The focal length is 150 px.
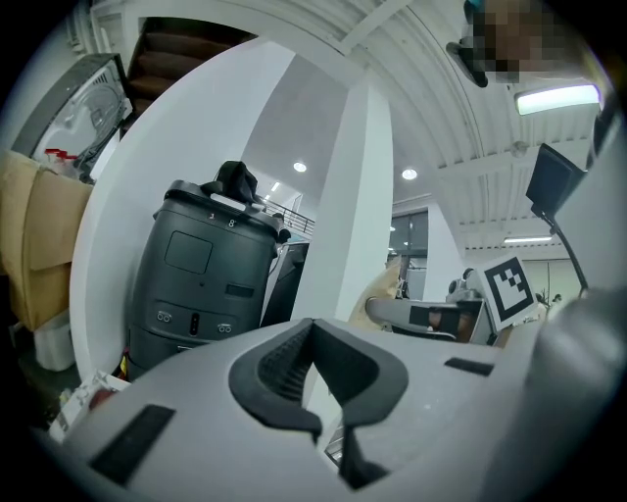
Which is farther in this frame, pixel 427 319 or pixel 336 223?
pixel 336 223

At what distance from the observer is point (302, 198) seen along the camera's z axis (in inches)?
257.44

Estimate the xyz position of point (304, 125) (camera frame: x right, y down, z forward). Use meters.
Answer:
(-0.265, -3.638, 3.570)

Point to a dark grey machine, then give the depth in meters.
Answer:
(201,275), 0.444 meters

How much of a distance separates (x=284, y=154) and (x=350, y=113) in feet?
16.294

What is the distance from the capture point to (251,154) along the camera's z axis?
15.788 feet

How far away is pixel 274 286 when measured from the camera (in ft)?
3.276

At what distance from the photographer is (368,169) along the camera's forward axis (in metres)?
0.474

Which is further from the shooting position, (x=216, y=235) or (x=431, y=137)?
(x=431, y=137)

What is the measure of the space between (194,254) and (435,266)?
599.1cm

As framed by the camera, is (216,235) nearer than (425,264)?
Yes

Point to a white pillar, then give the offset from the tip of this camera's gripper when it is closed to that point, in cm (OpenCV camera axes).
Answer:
[348,195], offset (11.1, -23.6, 36.9)

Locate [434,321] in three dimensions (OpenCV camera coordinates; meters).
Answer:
(0.113, 0.067, 0.107)

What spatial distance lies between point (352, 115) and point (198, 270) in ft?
3.479

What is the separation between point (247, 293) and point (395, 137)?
1.832 metres

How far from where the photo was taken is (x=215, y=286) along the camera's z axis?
470 millimetres

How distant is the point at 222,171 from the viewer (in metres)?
0.530

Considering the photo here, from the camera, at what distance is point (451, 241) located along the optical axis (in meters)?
3.927

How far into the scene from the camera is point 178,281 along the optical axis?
0.398 m
